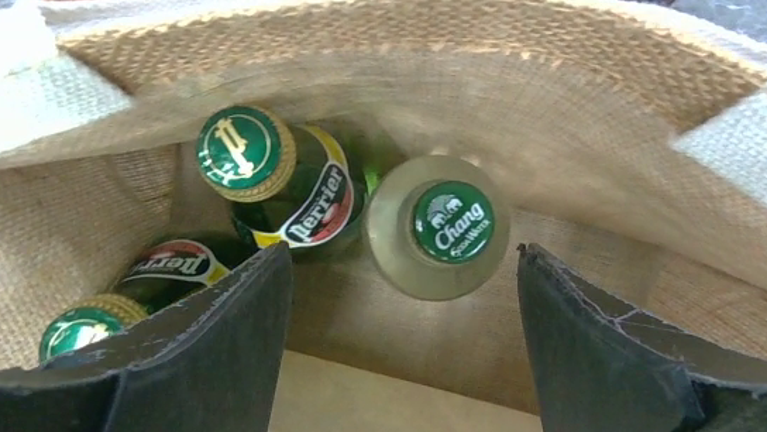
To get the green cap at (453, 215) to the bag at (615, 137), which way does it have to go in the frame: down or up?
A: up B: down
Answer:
A: up
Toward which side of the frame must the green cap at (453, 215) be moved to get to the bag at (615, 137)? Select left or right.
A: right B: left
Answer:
A: right
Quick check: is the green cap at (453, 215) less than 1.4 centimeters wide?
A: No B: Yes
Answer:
A: No
